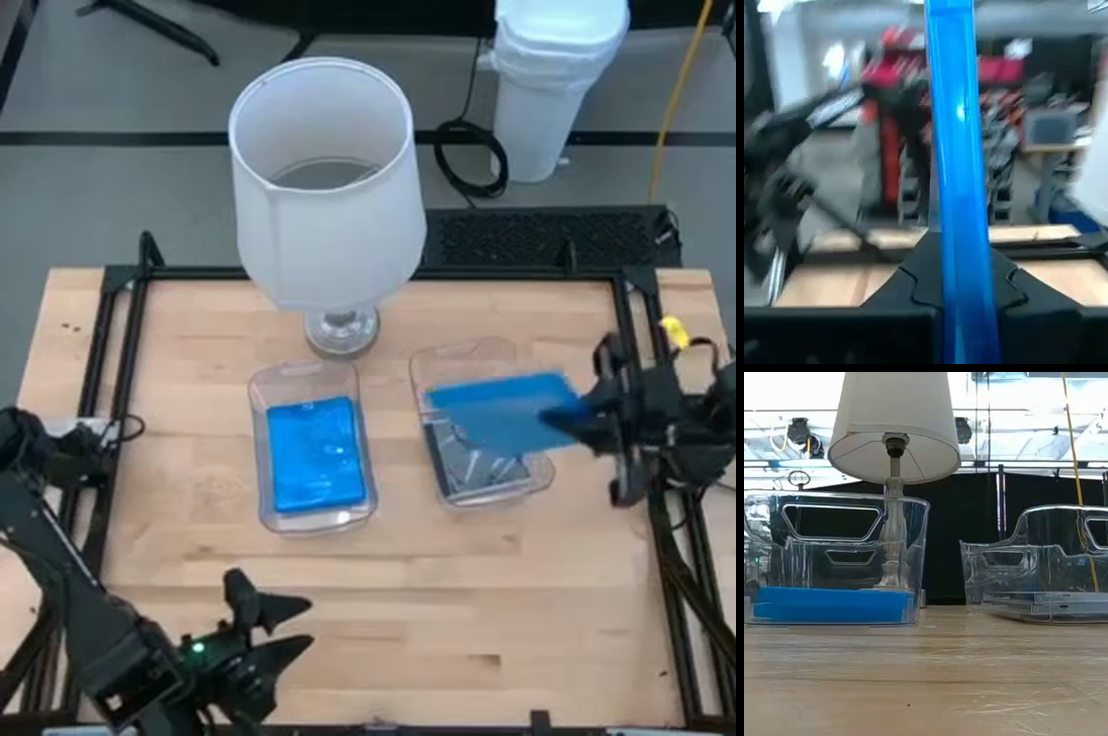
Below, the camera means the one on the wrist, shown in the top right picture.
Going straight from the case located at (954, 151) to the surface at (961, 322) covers 3.5 cm.
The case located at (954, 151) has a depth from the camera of 6.9 cm.
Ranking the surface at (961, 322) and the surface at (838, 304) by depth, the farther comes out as the surface at (838, 304).
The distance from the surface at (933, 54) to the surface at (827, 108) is 49.5 cm.
